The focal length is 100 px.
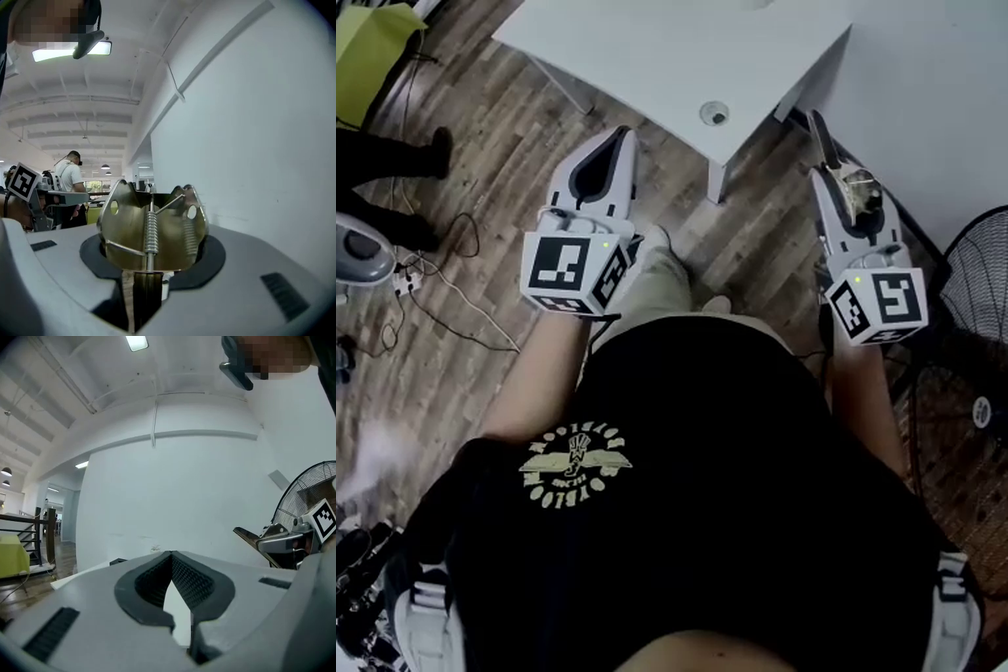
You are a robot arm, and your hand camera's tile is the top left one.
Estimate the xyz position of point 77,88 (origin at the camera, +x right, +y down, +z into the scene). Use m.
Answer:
(-2.066, -1.937, 1.360)

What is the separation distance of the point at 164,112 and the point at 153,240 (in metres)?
1.516

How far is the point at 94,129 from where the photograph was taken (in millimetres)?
3744

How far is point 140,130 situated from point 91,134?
338.9 centimetres

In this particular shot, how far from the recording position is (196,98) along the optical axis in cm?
82.5

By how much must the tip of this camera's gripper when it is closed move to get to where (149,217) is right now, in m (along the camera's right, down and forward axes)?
(0.004, 0.003, -0.004)

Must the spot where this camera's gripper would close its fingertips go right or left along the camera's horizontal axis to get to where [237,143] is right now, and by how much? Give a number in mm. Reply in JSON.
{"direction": "right", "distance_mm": 466}

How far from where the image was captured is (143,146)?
8.508ft

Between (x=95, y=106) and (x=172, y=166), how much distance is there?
131.41 inches

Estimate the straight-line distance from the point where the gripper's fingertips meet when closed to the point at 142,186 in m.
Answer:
2.849

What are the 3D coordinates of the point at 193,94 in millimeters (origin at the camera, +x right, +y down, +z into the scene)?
(275, -714, 844)

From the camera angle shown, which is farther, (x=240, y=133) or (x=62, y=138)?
(x=62, y=138)

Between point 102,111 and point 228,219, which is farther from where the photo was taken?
point 102,111

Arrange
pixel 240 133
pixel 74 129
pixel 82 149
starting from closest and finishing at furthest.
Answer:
pixel 240 133 → pixel 74 129 → pixel 82 149

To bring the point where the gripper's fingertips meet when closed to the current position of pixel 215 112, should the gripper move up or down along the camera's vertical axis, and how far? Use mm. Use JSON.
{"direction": "up", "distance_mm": 471}

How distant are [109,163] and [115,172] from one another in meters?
0.701

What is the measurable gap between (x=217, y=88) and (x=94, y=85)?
270.7cm

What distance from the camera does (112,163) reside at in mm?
5324

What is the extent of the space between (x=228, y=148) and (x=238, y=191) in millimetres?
282

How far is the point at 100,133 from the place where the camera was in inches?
161.14

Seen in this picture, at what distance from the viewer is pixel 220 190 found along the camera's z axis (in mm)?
682

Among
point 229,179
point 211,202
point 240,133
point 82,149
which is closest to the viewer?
point 240,133

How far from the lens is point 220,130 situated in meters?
0.663

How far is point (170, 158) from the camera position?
126.5cm

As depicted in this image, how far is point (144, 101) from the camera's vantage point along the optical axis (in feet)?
6.887

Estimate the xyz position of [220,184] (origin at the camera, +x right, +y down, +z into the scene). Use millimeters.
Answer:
(379, 115, 686)

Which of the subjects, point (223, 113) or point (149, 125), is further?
point (149, 125)
